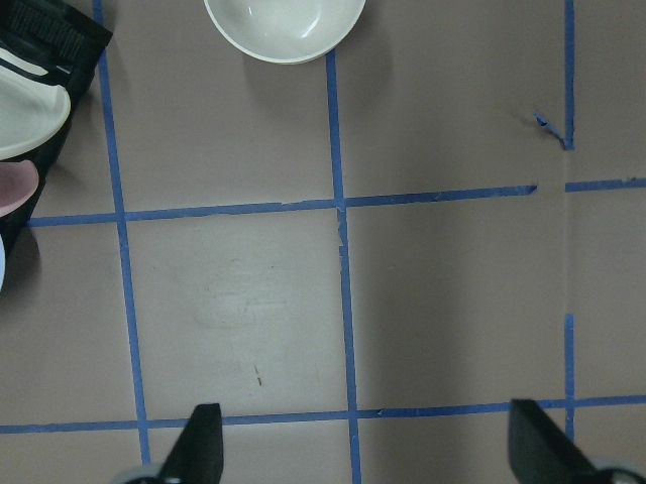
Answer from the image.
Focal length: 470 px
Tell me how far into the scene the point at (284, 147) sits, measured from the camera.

Estimated at 50 cm.

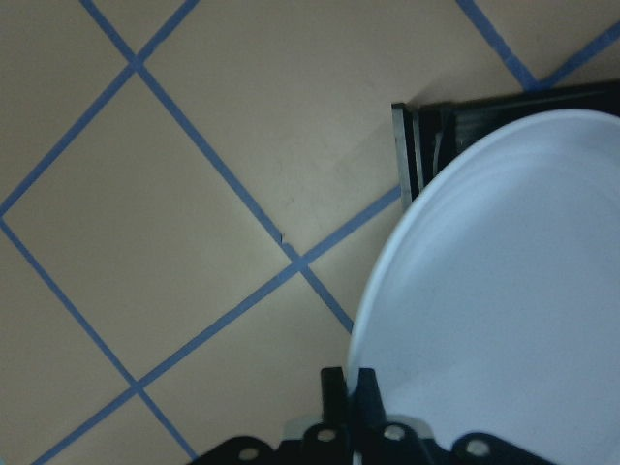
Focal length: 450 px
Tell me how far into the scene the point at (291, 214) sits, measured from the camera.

Estimated at 40 cm.

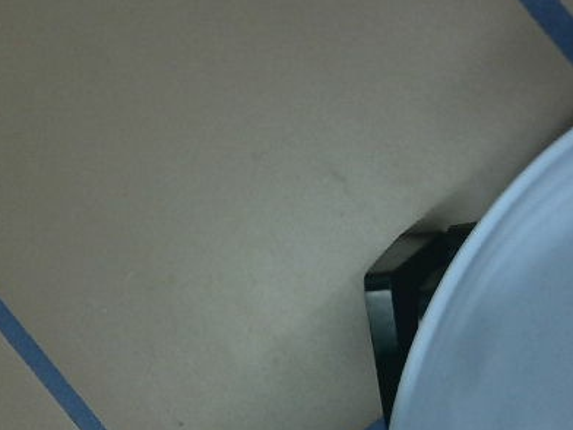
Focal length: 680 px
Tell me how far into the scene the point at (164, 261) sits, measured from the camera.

Estimated at 26 cm.

